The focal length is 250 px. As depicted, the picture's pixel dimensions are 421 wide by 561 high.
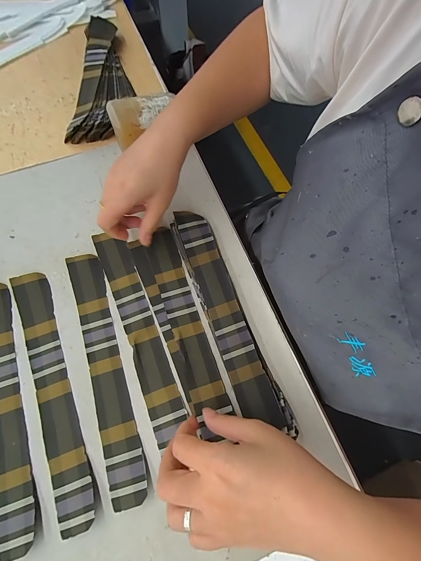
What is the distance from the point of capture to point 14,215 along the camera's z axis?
0.329 m

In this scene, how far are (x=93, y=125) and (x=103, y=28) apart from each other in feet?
0.723

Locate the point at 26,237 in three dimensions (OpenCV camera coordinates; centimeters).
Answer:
(-23.6, -5.5, 32.1)

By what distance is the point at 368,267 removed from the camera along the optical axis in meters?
0.184

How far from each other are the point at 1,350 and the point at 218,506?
26.8 centimetres

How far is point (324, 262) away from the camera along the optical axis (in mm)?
207

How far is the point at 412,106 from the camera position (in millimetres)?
148

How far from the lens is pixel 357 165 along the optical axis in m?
0.177

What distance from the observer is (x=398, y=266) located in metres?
0.167

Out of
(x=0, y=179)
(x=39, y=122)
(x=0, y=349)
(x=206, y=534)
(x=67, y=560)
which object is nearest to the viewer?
(x=206, y=534)

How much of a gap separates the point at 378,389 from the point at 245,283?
0.159m

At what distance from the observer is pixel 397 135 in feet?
0.524

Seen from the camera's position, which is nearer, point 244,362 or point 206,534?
point 206,534

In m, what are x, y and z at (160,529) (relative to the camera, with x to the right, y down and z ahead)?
(-0.045, 0.222, 0.225)

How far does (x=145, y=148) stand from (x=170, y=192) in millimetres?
47

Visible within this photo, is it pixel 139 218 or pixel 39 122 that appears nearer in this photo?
pixel 139 218

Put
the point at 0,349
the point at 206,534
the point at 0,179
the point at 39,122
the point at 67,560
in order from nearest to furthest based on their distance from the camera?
1. the point at 206,534
2. the point at 67,560
3. the point at 0,349
4. the point at 0,179
5. the point at 39,122

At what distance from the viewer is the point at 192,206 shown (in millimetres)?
333

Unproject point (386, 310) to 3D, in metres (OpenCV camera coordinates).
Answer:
(0.126, 0.022, 0.180)

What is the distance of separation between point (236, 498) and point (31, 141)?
492 mm

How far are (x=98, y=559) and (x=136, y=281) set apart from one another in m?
0.255

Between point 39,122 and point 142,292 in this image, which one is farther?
point 39,122

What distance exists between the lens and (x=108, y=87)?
15.35 inches
